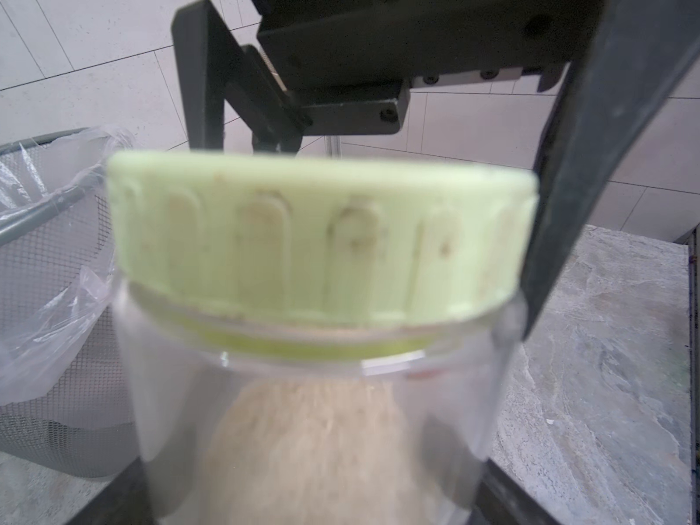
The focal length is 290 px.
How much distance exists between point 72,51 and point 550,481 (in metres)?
0.747

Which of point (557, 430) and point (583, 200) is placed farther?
point (557, 430)

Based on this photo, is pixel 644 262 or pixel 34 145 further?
pixel 644 262

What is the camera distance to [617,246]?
1.803 feet

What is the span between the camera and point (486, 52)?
0.333 feet

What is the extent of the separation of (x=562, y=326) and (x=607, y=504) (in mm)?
197

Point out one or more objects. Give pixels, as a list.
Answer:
- pale green lid (321, 241)

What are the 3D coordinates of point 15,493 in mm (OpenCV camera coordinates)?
(-373, 241, 269)

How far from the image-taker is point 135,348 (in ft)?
0.180

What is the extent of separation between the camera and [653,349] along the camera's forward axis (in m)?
0.401

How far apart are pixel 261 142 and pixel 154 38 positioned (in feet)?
1.663

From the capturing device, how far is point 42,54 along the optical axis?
1.145 feet

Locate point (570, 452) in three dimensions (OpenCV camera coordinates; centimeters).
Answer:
(21.8, 17.8, 31.7)

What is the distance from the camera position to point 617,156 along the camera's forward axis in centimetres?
6.7

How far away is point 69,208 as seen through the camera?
0.566ft

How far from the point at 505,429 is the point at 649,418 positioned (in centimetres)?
14.5

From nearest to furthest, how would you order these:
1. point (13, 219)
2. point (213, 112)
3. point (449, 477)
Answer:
point (449, 477), point (213, 112), point (13, 219)

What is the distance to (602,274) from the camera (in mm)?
501
